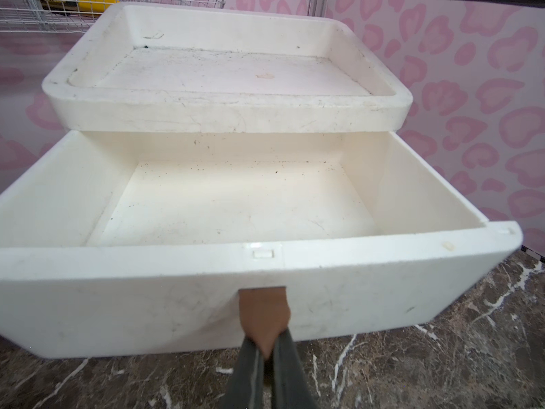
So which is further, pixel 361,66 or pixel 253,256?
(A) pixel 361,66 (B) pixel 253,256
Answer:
(A) pixel 361,66
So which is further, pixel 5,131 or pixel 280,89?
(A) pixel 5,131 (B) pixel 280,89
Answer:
(A) pixel 5,131
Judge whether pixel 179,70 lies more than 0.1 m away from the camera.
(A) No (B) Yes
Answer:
(B) Yes
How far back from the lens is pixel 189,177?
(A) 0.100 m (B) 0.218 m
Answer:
(B) 0.218 m
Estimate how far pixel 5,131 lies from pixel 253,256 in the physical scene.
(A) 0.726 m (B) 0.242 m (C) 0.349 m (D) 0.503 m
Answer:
(D) 0.503 m
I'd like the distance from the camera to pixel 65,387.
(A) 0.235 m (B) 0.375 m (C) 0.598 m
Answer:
(A) 0.235 m
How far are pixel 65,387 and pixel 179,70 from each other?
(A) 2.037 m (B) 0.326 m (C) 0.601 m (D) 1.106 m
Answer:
(B) 0.326 m
